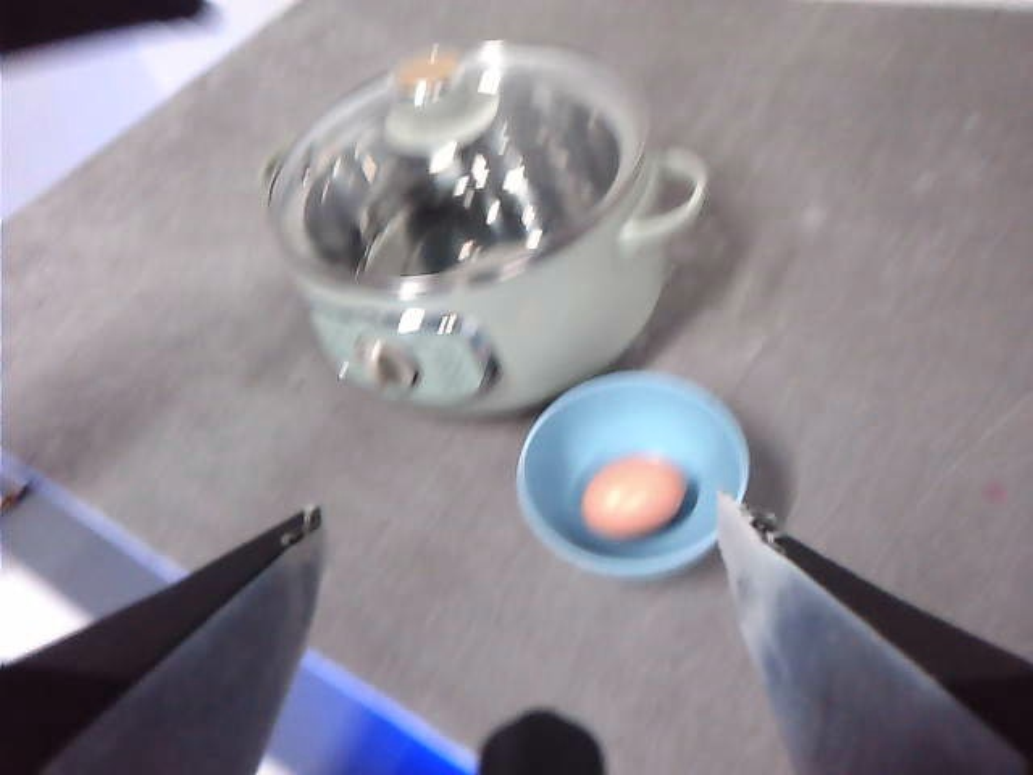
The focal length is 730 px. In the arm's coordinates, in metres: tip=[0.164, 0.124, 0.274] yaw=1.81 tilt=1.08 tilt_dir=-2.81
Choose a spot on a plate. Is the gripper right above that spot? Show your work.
Plate: at (606, 420)
Where the gripper would land: below the image
Offset right in the image ≈ 0.009 m
Offset up in the image ≈ 0.193 m
Image right, in the arm's axes = (cos(yaw), sin(yaw)) = (cos(1.81), sin(1.81)) = (-0.237, 0.972)
Image up, in the arm's axes = (-sin(yaw), cos(yaw)) = (-0.972, -0.237)
Move = offset right × image right + offset up × image up = 0.009 × (-0.237, 0.972) + 0.193 × (-0.972, -0.237) = (-0.190, -0.037) m
Goal = tip + move = (0.164, 0.124) + (-0.190, -0.037) = (-0.026, 0.087) m
Distance to move = √((-0.190)² + (-0.037)²) = 0.194 m
Lined up (within 0.02 m)? 0.194 ≥ 0.02, so no
